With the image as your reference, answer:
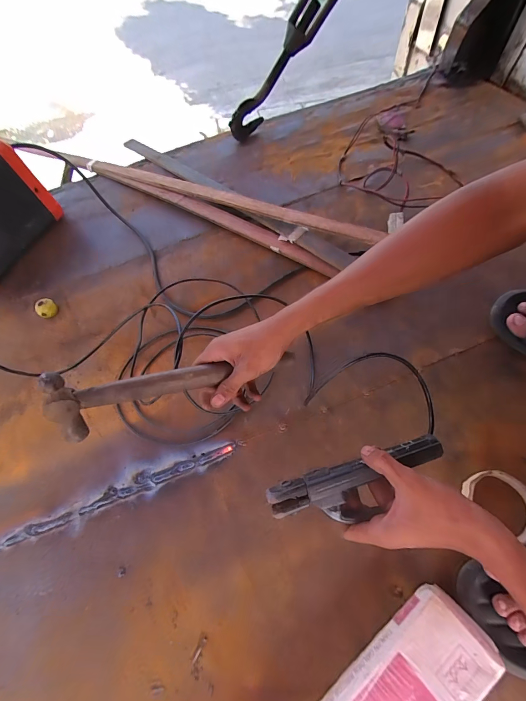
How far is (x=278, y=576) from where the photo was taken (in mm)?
386

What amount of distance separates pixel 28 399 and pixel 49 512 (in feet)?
0.63

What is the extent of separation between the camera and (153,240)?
0.66 meters

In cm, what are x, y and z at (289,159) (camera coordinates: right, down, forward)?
(6.3, -45.2, 73.1)

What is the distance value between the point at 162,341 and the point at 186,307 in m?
0.08

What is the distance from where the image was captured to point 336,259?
552mm

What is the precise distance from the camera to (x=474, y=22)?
2.437ft

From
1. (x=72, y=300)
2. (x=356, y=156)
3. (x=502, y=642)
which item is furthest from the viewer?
(x=356, y=156)

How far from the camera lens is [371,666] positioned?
323 mm

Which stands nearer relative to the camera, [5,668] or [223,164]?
[5,668]

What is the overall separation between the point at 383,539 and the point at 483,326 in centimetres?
39.3

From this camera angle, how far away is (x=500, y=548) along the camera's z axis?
0.847 feet

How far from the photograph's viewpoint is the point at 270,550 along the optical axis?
40.0 centimetres

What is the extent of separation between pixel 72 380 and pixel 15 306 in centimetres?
21.5

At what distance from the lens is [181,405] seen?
480 millimetres

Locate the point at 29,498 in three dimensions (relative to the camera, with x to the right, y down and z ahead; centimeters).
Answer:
(-33.7, 21.3, 44.7)

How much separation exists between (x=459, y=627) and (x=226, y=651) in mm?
259

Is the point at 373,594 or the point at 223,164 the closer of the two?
the point at 373,594

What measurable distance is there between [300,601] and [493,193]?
479 millimetres

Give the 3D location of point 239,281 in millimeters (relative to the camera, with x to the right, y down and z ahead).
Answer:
(-44, -130, 584)

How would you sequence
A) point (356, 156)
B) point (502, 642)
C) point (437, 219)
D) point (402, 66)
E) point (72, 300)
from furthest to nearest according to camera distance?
point (402, 66)
point (356, 156)
point (72, 300)
point (502, 642)
point (437, 219)

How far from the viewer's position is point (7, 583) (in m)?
0.41
